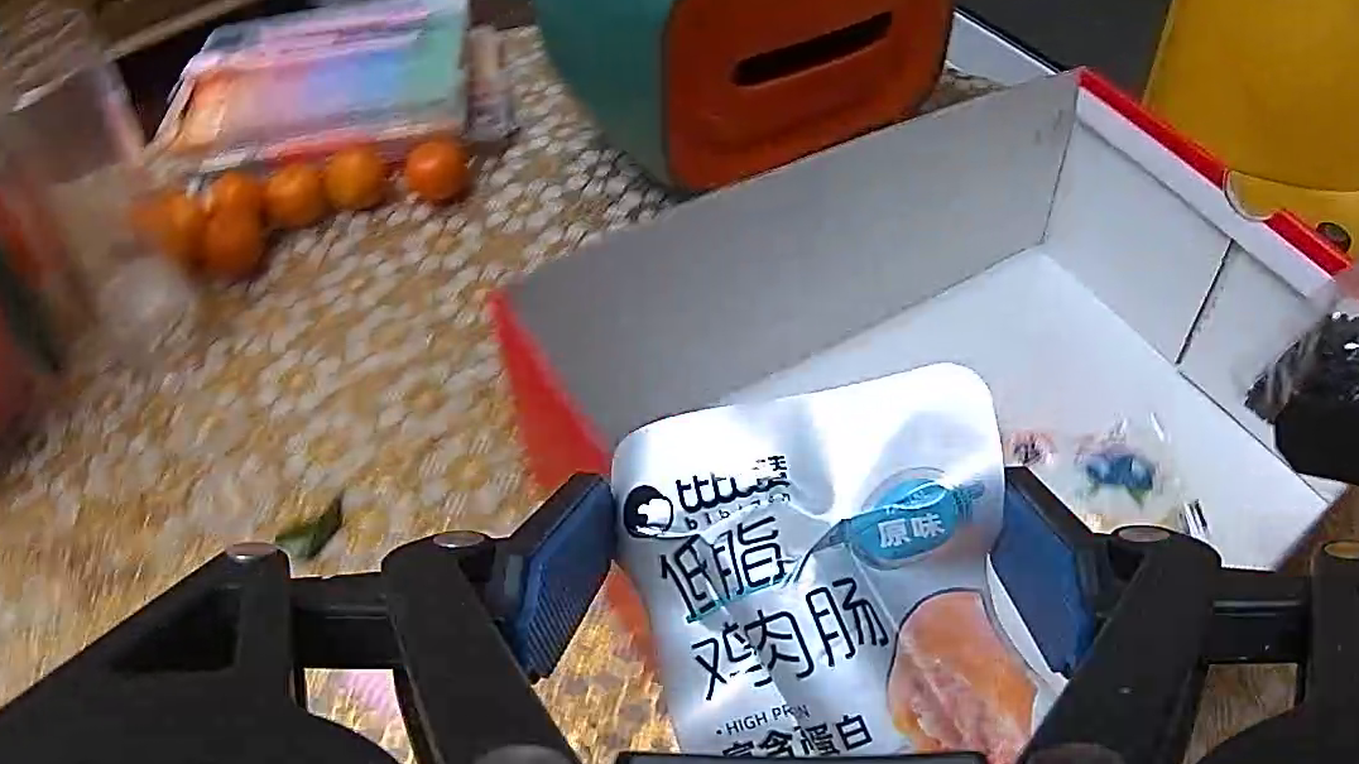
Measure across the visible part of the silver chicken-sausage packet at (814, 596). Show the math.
Actual span ≈ 5.2 cm
Endpoints: (651, 625), (987, 567)
Span in the image = √((987 - 651)² + (625 - 567)²) = 341 px
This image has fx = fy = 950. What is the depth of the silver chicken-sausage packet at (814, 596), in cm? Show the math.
Depth = focal length · actual span / span in the image = 950 · 5.2 / 341 = 14.5 cm
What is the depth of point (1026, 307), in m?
0.444
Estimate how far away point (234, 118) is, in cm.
45.8
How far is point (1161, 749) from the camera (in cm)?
6.1
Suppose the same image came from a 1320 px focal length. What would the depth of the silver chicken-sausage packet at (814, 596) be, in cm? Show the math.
Depth = focal length · actual span / span in the image = 1320 · 5.2 / 341 = 20.1 cm
